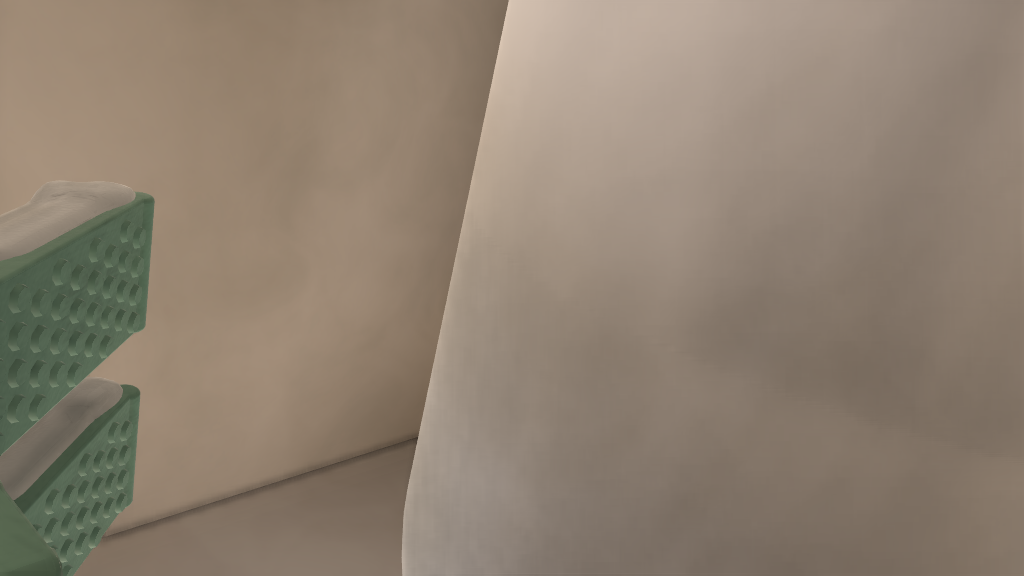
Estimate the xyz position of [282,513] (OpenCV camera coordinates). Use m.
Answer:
(-0.722, 0.710, 2.580)

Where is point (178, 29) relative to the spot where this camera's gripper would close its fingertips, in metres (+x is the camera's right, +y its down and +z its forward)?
(-0.785, -0.629, 1.802)

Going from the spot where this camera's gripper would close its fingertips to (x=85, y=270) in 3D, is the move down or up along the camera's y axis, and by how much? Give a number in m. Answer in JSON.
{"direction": "up", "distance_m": 0.023}

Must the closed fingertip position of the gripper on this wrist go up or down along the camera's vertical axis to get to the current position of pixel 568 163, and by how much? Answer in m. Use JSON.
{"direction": "up", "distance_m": 0.029}

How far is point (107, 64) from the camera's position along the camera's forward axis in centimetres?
184.4

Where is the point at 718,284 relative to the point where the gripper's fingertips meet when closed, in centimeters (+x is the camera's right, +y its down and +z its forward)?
(1.2, -2.1, -8.0)

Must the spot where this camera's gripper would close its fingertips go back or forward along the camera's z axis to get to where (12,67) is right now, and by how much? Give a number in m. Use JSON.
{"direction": "forward", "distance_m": 1.582}

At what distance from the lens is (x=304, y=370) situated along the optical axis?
8.625 ft

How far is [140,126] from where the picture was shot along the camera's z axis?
195.1 centimetres

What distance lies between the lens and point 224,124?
82.91 inches

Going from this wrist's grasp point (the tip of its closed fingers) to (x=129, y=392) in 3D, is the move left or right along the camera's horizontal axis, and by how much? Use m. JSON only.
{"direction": "left", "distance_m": 0.057}

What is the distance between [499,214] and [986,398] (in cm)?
3.4

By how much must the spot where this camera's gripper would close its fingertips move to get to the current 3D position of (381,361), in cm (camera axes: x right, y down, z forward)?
(-45.8, 23.8, 275.1)

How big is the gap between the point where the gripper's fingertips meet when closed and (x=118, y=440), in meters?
0.058

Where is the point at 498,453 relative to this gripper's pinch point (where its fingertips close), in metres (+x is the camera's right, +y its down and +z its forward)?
(-0.001, -0.008, -0.067)

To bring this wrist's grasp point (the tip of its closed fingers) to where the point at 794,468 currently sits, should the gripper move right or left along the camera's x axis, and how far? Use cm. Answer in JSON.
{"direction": "right", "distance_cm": 1.6}

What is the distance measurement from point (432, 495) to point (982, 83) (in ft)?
0.166

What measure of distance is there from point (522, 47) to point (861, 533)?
3.9cm

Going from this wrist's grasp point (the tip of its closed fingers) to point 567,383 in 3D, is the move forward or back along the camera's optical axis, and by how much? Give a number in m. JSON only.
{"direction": "back", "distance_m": 0.073}

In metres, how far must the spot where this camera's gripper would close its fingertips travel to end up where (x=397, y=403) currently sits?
2.960
